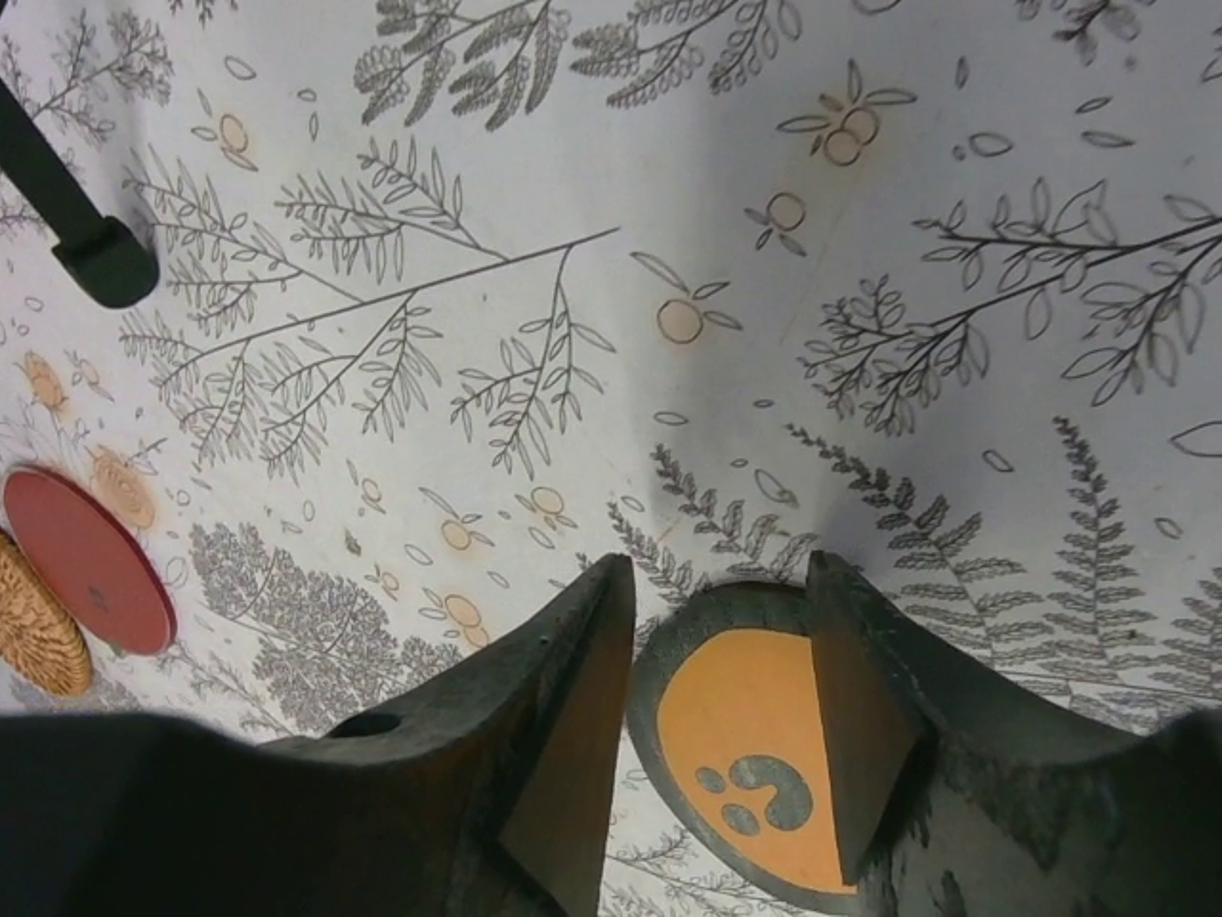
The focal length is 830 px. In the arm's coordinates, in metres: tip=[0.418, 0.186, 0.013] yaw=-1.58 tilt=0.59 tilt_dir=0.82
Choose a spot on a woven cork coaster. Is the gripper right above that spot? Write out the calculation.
Woven cork coaster: at (0, 597)
Going straight down, the gripper lands at: (744, 542)
Gap right in the image ≈ -0.344 m
Gap up in the image ≈ -0.121 m
Image right, in the arm's axes = (cos(yaw), sin(yaw)) = (cos(-1.58), sin(-1.58)) = (-0.009, -1.000)
Image up, in the arm's axes = (-sin(yaw), cos(yaw)) = (1.000, -0.009)
Move = gap right × image right + gap up × image up = -0.344 × (-0.009, -1.000) + (-0.121) × (1.000, -0.009) = (-0.118, 0.345) m
Goal = tip + move = (0.418, 0.186) + (-0.118, 0.345) = (0.300, 0.531) m
Distance to move = √((-0.118)² + 0.345²) = 0.365 m
Lined up (within 0.02 m)? 0.365 ≥ 0.02, so no
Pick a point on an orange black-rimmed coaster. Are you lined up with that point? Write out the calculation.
Orange black-rimmed coaster: at (726, 730)
Going straight down, the gripper lands at: (744, 542)
Gap right in the image ≈ -0.004 m
Gap up in the image ≈ -0.049 m
Image right, in the arm's axes = (cos(yaw), sin(yaw)) = (cos(-1.58), sin(-1.58)) = (-0.009, -1.000)
Image up, in the arm's axes = (-sin(yaw), cos(yaw)) = (1.000, -0.009)
Move = gap right × image right + gap up × image up = -0.004 × (-0.009, -1.000) + (-0.049) × (1.000, -0.009) = (-0.049, 0.004) m
Goal = tip + move = (0.418, 0.186) + (-0.049, 0.004) = (0.369, 0.190) m
Distance to move = √((-0.049)² + 0.004²) = 0.049 m
Lined up (within 0.02 m)? 0.049 ≥ 0.02, so no
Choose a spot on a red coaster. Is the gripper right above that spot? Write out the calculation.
Red coaster: at (84, 554)
Going straight down, the gripper lands at: (744, 542)
Gap right in the image ≈ -0.261 m
Gap up in the image ≈ -0.077 m
Image right, in the arm's axes = (cos(yaw), sin(yaw)) = (cos(-1.58), sin(-1.58)) = (-0.009, -1.000)
Image up, in the arm's axes = (-sin(yaw), cos(yaw)) = (1.000, -0.009)
Move = gap right × image right + gap up × image up = -0.261 × (-0.009, -1.000) + (-0.077) × (1.000, -0.009) = (-0.075, 0.262) m
Goal = tip + move = (0.418, 0.186) + (-0.075, 0.262) = (0.343, 0.448) m
Distance to move = √((-0.075)² + 0.262²) = 0.273 m
Lined up (within 0.02 m)? 0.273 ≥ 0.02, so no
